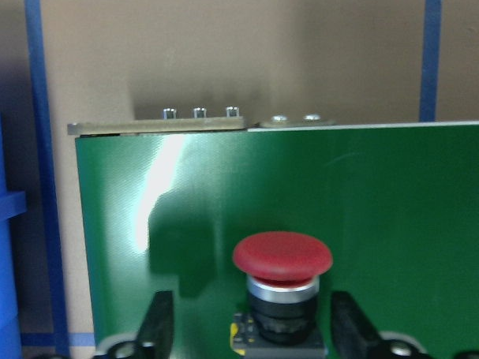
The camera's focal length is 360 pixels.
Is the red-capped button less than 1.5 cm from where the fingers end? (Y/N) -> N
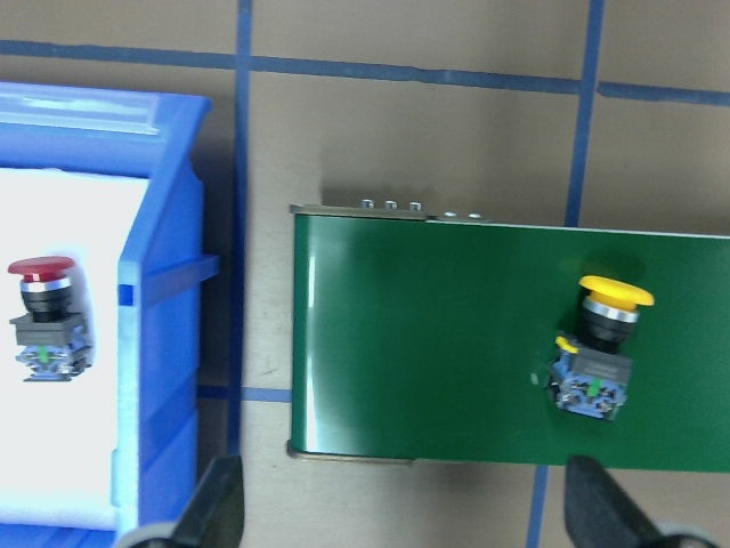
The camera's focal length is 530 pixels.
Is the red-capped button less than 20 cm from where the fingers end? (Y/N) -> N
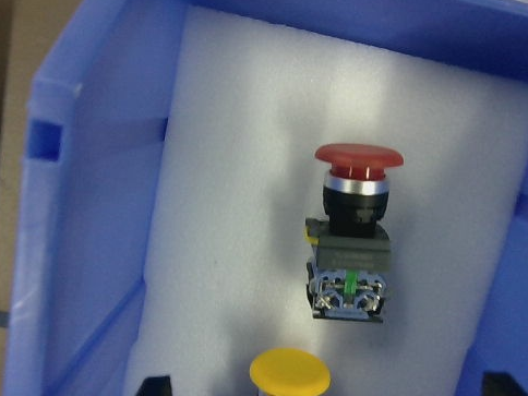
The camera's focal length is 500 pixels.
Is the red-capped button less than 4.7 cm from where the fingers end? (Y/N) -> N
